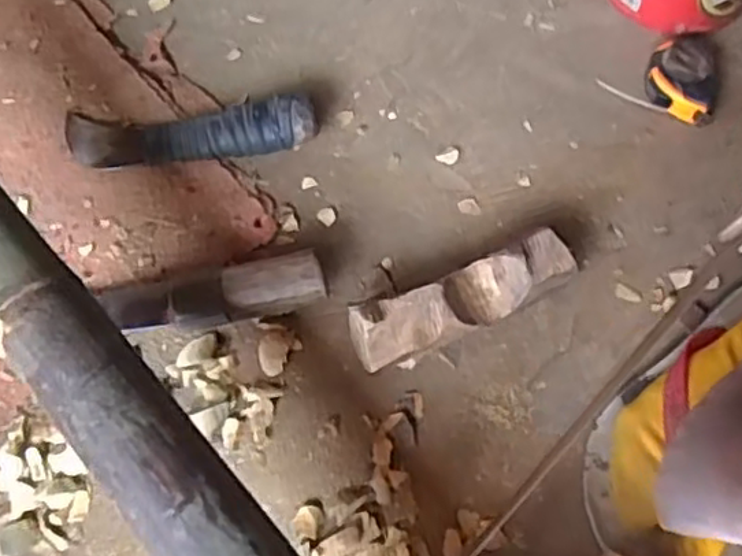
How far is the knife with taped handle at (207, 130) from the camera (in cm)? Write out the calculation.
Endpoints: (66, 144), (317, 120)
Real size ≈ 20.7 cm
Size in the image = √((317 - 66)² + (144 - 120)²) = 252 px
Focal length ≈ 790 px
Distance = focal length · real size / size in the image = 790 · 20.7 / 252 = 64.9 cm
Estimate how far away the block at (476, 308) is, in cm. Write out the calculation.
Endpoints: (354, 349), (574, 257)
Real size ≈ 17.3 cm
Size in the image = √((574 - 354)² + (349 - 257)²) = 238 px
Distance = focal length · real size / size in the image = 790 · 17.3 / 238 = 57.4 cm
